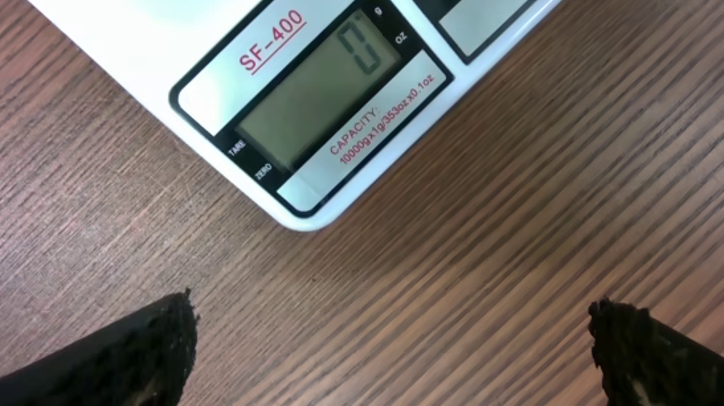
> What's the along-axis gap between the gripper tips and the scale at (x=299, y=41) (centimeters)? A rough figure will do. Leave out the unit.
6
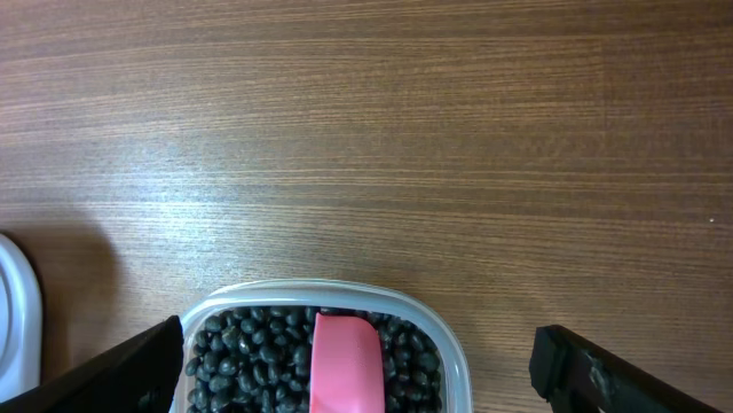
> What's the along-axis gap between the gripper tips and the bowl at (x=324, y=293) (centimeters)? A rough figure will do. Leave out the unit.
8
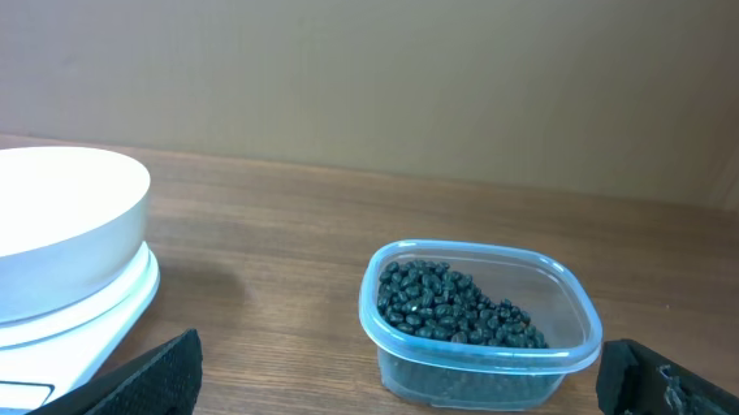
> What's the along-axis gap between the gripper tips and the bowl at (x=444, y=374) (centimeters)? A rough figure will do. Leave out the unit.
12
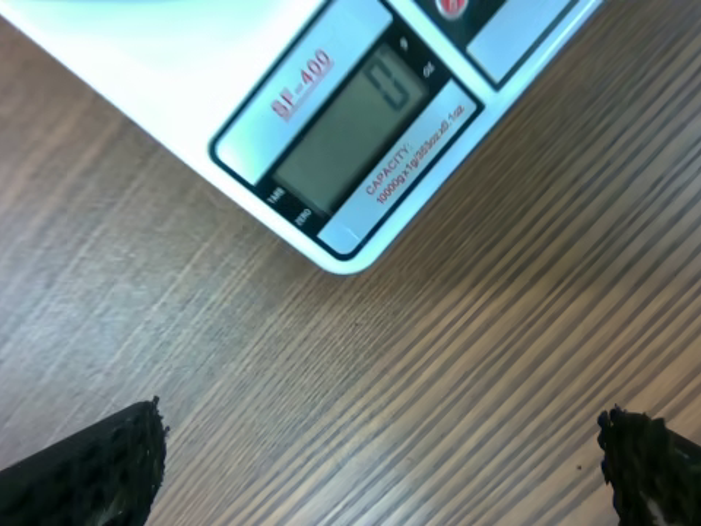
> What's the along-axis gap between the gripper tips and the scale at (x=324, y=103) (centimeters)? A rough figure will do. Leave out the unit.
8
